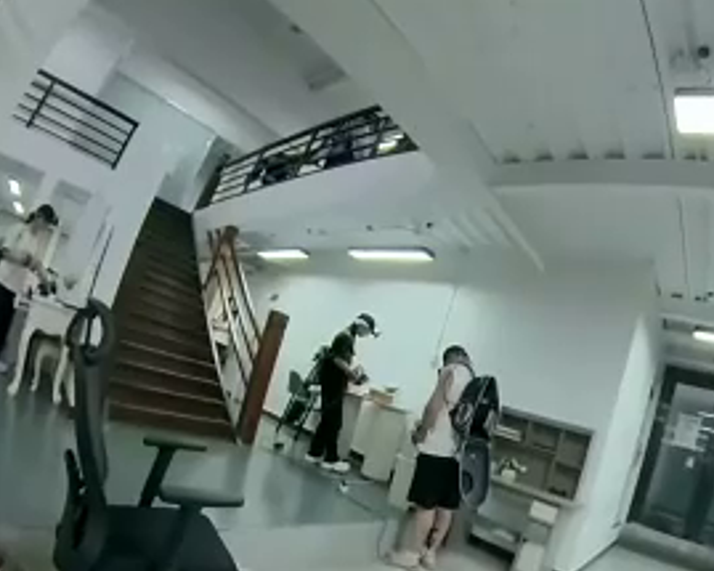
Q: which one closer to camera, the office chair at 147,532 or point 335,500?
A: The office chair at 147,532 sits closer.
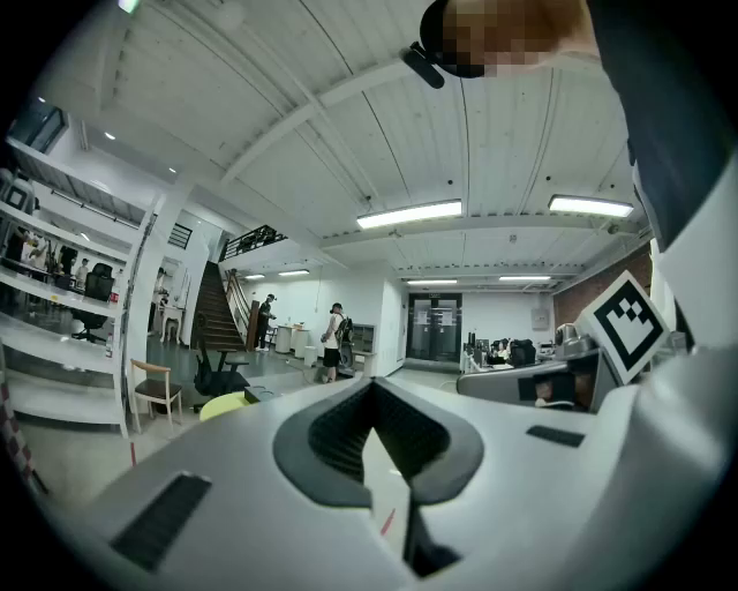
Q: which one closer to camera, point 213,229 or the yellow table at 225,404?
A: The yellow table at 225,404 sits closer.
